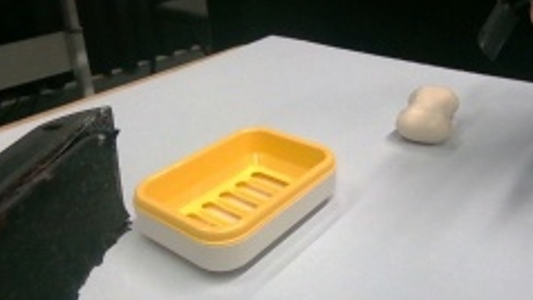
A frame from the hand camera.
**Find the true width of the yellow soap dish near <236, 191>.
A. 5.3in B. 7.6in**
A.

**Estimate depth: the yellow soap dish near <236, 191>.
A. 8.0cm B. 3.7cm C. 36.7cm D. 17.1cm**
C.

